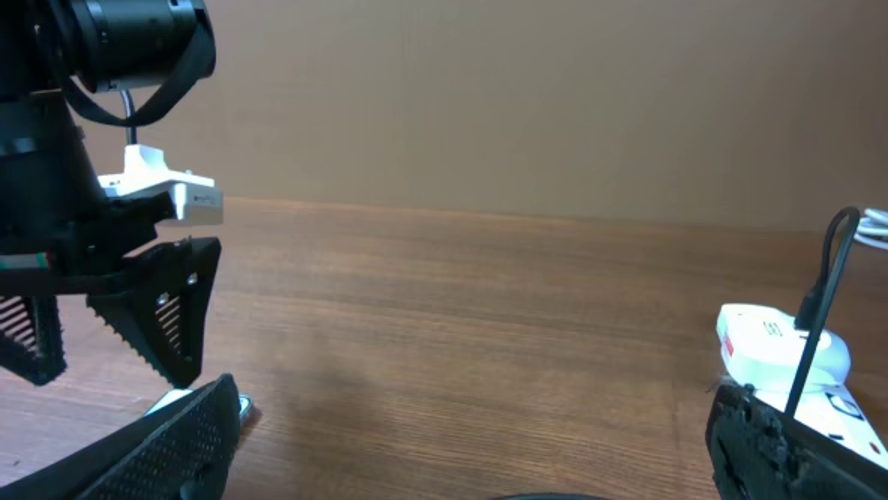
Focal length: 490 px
Q1. Can you confirm the white adapter at (761,340) lies to the right of the end effector?
A1. yes

Q2. I want to know how far the white adapter at (761,340) is from the camera. [centimetres]
A2. 31.6cm

